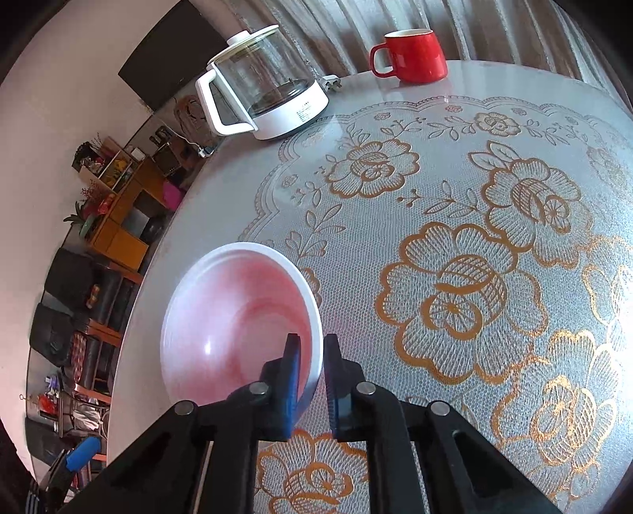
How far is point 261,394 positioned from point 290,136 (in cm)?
34.2

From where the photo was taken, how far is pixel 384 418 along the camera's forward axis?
0.062 meters

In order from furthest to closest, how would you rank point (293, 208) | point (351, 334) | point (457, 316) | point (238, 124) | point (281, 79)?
point (238, 124), point (281, 79), point (293, 208), point (351, 334), point (457, 316)

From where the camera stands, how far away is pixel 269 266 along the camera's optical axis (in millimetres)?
136

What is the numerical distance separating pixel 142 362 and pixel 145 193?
8.845 feet

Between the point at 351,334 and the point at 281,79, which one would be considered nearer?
the point at 351,334

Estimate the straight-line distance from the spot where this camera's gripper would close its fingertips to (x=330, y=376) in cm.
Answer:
4.3

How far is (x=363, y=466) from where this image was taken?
0.105m

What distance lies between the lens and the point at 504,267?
119 millimetres

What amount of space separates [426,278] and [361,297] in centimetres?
4.5

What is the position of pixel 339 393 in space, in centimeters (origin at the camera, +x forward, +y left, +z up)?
(7.7, -1.0, -4.1)

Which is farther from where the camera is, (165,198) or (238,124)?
(165,198)

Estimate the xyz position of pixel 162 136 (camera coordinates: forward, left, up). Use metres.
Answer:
(1.724, 1.431, 1.344)

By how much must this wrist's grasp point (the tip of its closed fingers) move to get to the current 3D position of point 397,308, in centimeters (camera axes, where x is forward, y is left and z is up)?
(1.4, -5.2, 1.6)

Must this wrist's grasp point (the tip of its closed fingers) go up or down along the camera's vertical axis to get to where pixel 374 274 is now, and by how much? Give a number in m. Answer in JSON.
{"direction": "up", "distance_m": 0.037}

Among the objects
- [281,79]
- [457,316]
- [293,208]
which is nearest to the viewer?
[457,316]

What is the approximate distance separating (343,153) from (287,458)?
0.282 m

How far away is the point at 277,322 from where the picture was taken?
0.165 metres

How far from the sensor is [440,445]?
1.96 inches

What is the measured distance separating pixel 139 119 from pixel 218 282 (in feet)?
8.659

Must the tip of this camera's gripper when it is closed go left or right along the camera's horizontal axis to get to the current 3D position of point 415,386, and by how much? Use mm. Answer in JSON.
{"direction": "right", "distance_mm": 57}

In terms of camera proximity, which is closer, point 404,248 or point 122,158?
point 404,248

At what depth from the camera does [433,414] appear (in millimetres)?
63

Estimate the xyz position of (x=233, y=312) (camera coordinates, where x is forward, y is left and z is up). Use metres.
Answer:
(0.166, 0.056, -0.026)

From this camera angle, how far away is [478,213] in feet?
0.469

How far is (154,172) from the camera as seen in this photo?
2.095 metres

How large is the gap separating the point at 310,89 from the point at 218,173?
20.4cm
